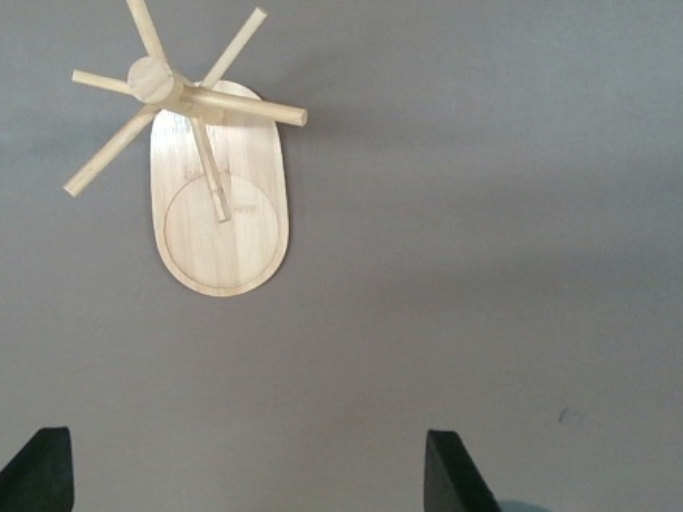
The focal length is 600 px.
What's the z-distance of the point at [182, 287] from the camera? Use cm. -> approximately 62.3cm
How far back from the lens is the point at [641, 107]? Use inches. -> approximately 25.1in
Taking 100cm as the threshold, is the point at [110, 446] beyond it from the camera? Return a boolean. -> false
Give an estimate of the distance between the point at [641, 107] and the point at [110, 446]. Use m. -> approximately 0.667m
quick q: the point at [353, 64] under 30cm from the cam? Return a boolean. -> false
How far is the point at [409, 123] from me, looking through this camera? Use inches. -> approximately 24.3in
